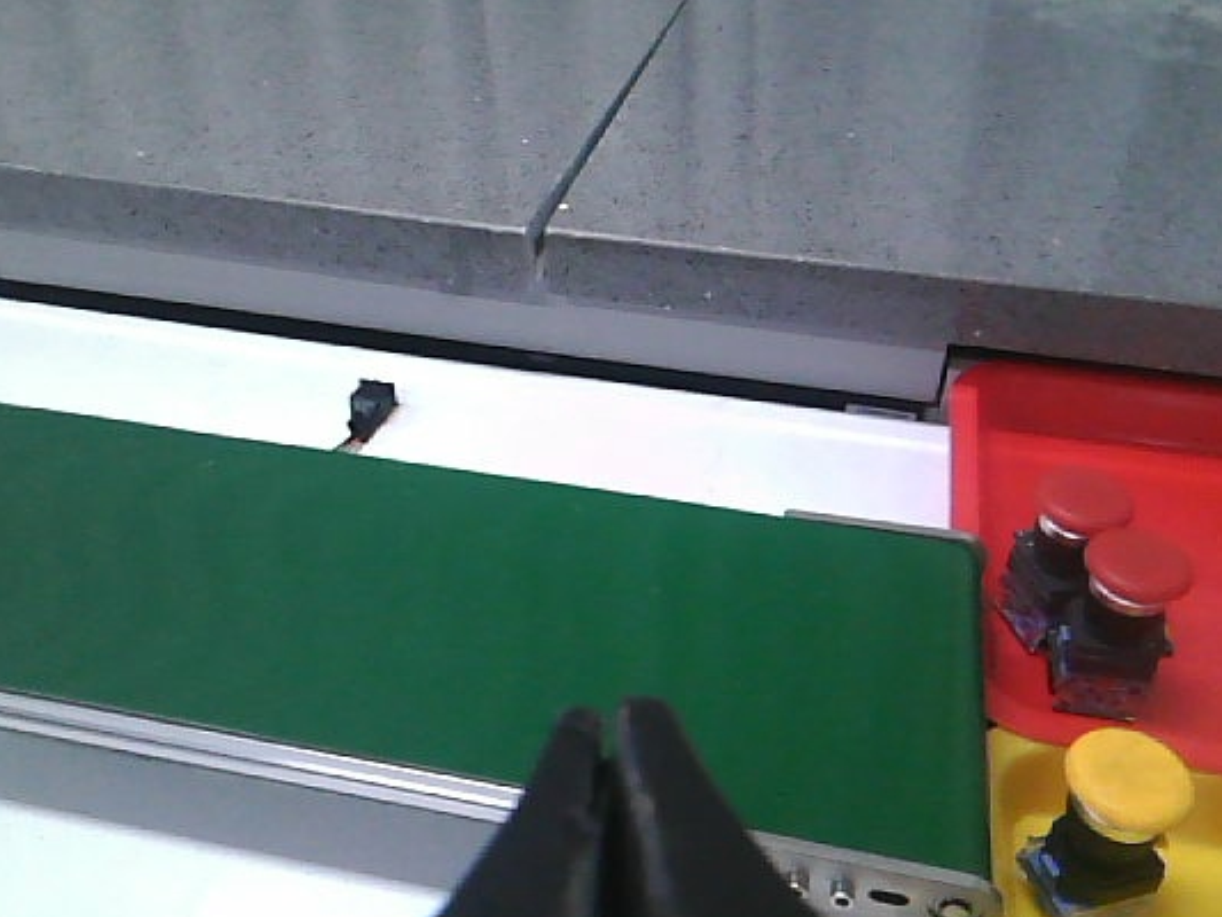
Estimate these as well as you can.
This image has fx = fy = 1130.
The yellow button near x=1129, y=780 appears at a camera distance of 0.35 m.
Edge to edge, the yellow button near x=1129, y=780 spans 0.04 m.
